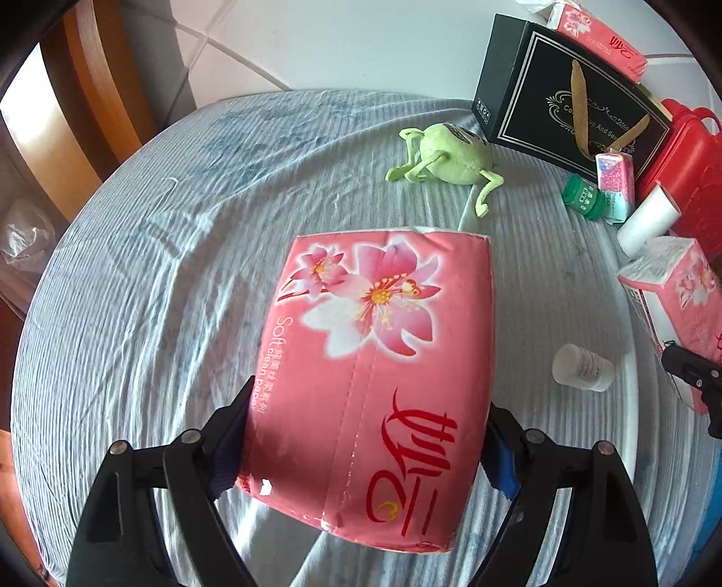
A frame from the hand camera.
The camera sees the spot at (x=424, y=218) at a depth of 0.210 m.
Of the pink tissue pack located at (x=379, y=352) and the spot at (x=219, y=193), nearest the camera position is the pink tissue pack located at (x=379, y=352).
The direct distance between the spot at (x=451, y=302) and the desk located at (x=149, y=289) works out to 0.220 m.
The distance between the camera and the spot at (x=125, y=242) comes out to 0.198 m.
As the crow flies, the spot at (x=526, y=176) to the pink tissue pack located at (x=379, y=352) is 0.298 m.
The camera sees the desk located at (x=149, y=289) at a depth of 0.177 m.
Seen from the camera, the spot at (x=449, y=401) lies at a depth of 0.072 m.
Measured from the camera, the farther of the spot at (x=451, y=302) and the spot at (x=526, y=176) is the spot at (x=526, y=176).
